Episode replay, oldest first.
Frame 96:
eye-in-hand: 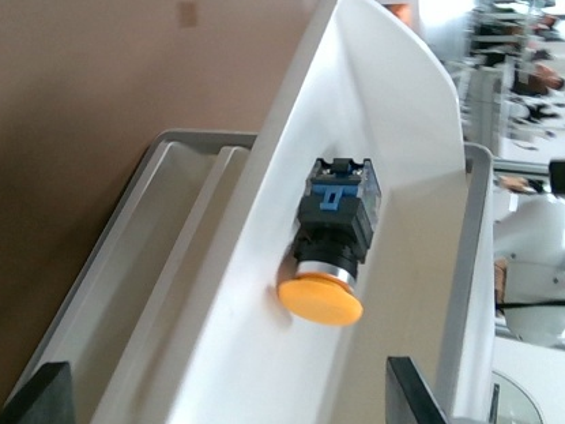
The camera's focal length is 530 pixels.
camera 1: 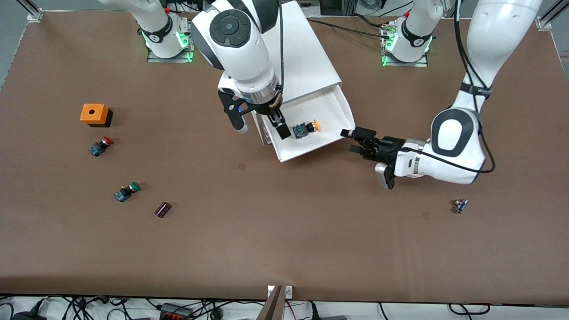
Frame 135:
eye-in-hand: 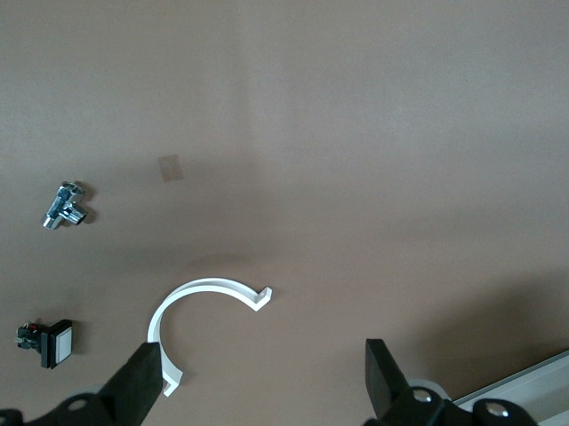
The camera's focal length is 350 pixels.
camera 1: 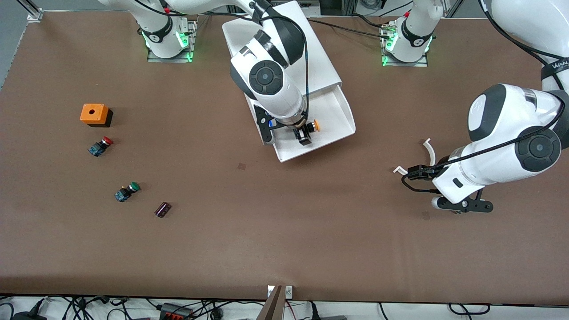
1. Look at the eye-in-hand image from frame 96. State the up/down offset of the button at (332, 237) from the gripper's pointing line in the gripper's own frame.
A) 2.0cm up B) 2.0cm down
A
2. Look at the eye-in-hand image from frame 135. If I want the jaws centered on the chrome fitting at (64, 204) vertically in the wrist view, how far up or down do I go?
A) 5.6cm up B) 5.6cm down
A
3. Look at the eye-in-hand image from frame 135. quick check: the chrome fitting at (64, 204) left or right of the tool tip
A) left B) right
A
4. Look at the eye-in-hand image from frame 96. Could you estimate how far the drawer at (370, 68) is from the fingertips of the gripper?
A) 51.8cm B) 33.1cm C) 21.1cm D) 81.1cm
C
